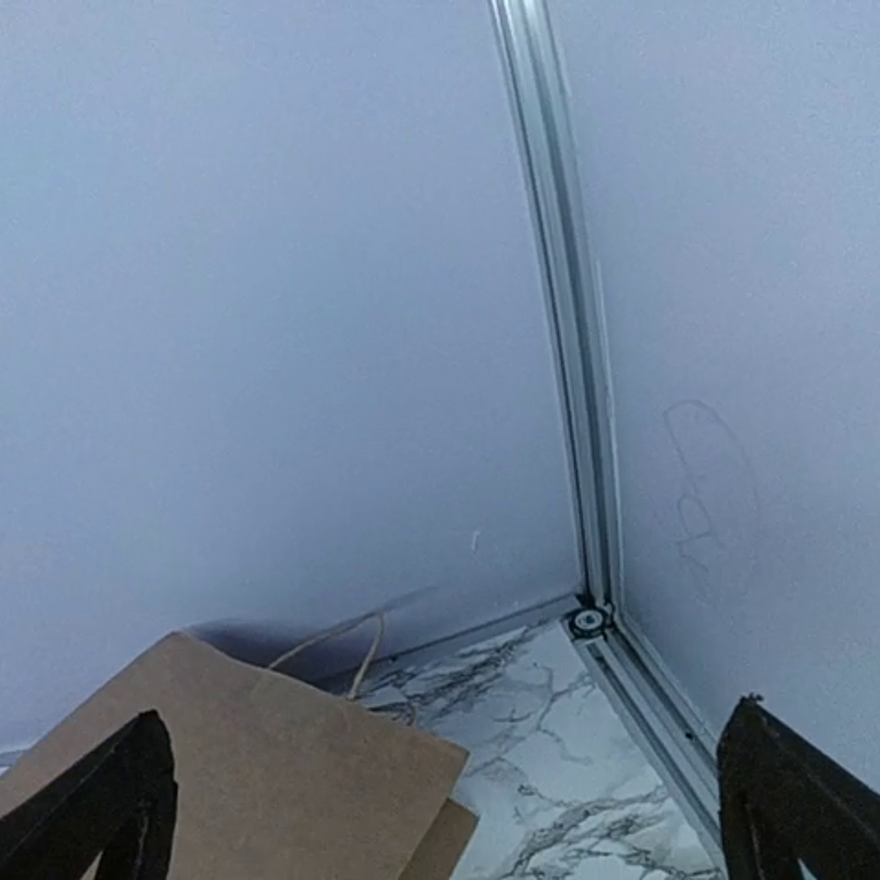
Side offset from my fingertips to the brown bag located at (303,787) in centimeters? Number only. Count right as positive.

-8.2

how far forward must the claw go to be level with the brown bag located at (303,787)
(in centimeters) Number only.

14.3

